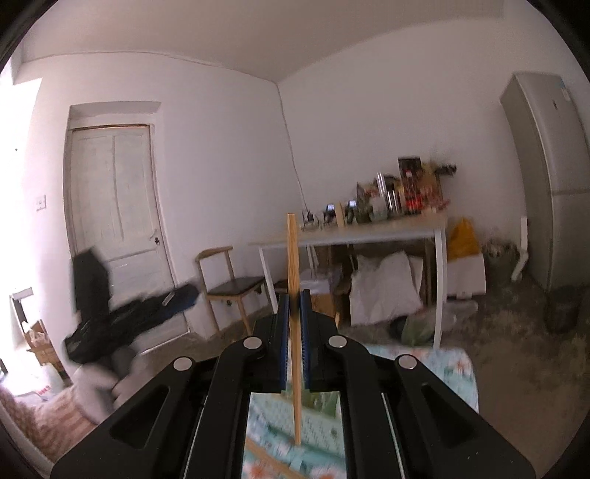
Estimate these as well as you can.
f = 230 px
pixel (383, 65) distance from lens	1.72 m
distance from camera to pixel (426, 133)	1.67 m
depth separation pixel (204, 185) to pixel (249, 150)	0.39 m
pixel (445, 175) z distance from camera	1.65 m
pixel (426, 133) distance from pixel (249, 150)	1.80 m
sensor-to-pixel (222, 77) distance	1.98 m
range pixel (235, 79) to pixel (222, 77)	0.19 m
